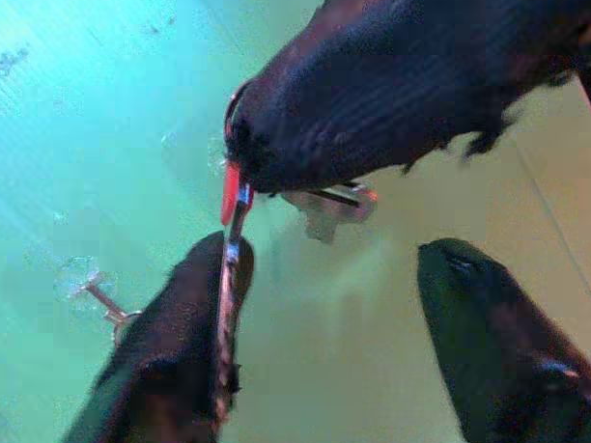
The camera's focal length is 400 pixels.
range to the surface at (438, 96) (centimeters): 5.9
camera range to the surface at (548, 402) (centimeters): 6.0
the surface at (438, 96) / the surface at (137, 9) distance (centimeters): 14.9
direct distance the surface at (514, 311)–the surface at (159, 81) (centimeters): 15.5
more remote of the surface at (159, 81) and the surface at (514, 311): surface at (159, 81)
Euclidean distance the surface at (150, 259) to the surface at (548, 402) (centimeters): 14.8
range to the surface at (150, 259) (centimeters): 16.8
